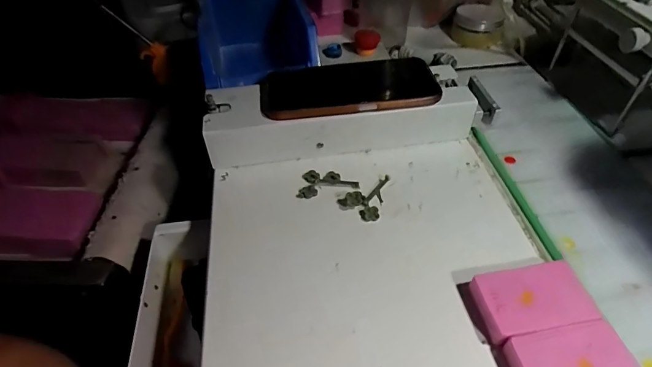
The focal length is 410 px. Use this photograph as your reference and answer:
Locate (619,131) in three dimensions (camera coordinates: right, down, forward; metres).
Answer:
(0.289, -0.051, 0.401)

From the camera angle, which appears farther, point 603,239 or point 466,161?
point 466,161

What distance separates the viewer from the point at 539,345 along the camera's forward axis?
248mm

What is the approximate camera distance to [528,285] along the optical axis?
0.274 meters

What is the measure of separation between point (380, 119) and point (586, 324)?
8.71 inches

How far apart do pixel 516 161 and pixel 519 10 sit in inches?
14.90

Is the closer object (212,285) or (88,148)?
(212,285)

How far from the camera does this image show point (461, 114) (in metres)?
0.384

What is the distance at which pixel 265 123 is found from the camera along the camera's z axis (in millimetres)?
363

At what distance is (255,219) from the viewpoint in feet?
1.205

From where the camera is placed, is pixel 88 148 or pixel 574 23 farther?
pixel 88 148

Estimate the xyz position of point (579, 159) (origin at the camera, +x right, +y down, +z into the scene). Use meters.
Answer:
(0.232, -0.022, 0.373)

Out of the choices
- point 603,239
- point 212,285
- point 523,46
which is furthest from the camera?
point 523,46

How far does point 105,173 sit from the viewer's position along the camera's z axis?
1.805ft

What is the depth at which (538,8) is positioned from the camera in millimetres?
582

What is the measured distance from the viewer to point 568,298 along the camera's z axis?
10.48 inches

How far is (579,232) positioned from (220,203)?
0.301m

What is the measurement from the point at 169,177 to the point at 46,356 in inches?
9.97

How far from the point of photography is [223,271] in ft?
1.204

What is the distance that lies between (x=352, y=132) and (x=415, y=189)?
7.9 centimetres

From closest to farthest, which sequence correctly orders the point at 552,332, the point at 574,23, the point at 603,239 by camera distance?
the point at 552,332, the point at 603,239, the point at 574,23

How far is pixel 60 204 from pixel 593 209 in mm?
553

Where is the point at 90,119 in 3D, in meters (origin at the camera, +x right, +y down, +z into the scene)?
(-0.356, -0.096, 0.615)
